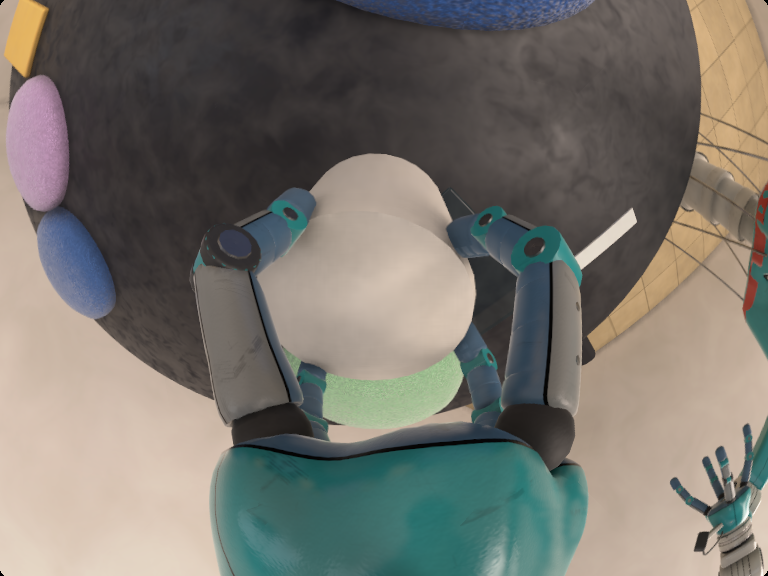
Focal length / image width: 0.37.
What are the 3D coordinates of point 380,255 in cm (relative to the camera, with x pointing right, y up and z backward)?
(-0.1, 1.1, -10.1)

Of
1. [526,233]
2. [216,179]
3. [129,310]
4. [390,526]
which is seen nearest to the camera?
[390,526]

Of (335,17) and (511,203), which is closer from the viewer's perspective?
(335,17)

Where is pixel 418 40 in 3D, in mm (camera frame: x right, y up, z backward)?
(31, 220, -188)

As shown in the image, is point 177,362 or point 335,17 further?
point 177,362

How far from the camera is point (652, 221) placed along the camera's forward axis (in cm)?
27.3

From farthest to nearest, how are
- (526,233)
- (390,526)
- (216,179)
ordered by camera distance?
(216,179) → (526,233) → (390,526)

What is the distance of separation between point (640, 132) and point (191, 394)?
1239 mm

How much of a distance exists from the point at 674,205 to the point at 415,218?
1.474ft

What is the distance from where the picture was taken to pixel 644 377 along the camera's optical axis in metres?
1.18

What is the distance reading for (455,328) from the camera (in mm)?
123

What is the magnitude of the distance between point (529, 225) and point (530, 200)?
0.830 feet

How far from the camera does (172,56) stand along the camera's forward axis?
175 mm

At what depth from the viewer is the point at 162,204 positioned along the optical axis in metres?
0.28

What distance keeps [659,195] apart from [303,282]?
44.8cm

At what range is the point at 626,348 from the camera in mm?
1386

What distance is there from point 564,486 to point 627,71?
38.3 cm

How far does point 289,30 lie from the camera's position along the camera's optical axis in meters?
0.18

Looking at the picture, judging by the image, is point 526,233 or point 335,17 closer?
point 526,233

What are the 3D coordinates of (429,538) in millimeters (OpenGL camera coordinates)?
(5, -26, -22)

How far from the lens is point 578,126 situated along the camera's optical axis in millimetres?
220

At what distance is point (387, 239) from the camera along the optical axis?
0.10 metres

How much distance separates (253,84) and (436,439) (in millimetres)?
311
